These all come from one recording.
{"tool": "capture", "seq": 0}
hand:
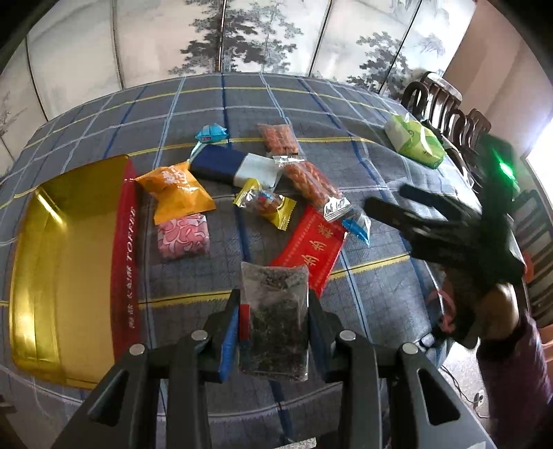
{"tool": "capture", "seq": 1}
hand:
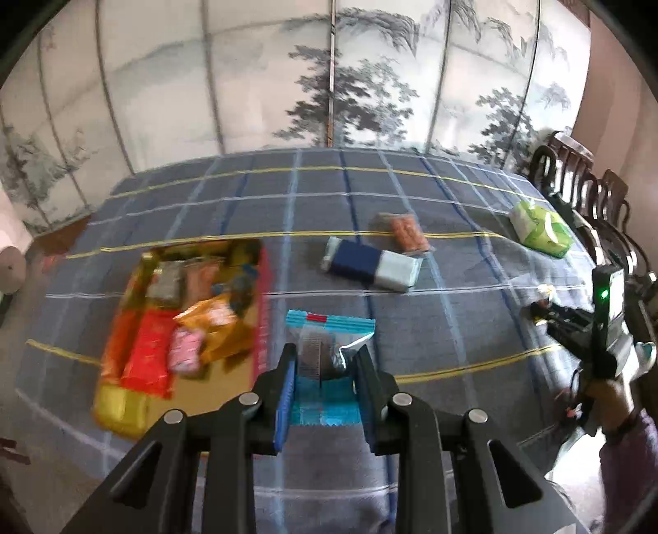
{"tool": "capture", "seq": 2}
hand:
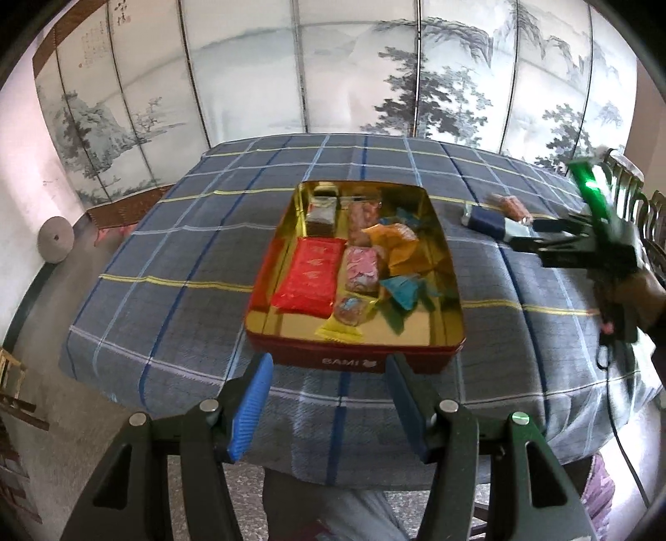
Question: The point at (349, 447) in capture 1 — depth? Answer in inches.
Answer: 7.6 in, roughly.

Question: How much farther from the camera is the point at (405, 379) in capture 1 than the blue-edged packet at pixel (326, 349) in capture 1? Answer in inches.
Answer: I'd say 5.0 in.

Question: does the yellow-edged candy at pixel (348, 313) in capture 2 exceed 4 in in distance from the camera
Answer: Yes

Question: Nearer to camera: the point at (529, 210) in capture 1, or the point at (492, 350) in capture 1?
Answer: I'd say the point at (492, 350) in capture 1.

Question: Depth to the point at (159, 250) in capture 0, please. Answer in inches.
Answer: The depth is 7.0 in.

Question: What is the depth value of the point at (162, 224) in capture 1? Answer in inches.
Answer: I'd estimate 15.6 in.

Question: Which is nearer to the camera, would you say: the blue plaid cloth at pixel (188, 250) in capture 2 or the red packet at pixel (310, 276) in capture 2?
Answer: the red packet

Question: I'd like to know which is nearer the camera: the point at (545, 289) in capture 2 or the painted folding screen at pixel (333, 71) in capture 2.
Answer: The point at (545, 289) in capture 2 is closest.

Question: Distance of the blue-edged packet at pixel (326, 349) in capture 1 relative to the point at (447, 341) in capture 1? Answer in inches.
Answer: Close to 8.4 in.

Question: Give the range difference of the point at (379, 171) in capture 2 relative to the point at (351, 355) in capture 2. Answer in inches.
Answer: The point at (379, 171) in capture 2 is farther by 10.3 in.

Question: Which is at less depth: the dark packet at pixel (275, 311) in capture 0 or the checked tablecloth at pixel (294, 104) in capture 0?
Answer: The closer one is the dark packet.

